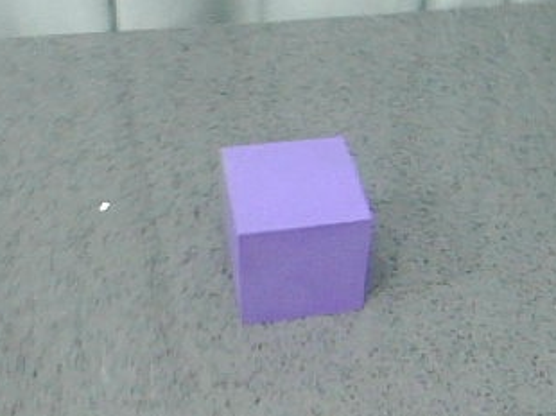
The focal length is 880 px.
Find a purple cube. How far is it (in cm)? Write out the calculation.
Pixel: (300, 223)
Edge pixels: (292, 142), (307, 314)
Span in the image = sqrt((307 - 292)^2 + (314 - 142)^2) = 173 px
Real span: about 8.2 cm
Depth = focal length * real span / span in the image = 880 * 8.2 / 173 = 41.7 cm
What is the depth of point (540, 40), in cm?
59.9
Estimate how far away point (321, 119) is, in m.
0.54
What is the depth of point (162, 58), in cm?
57.4
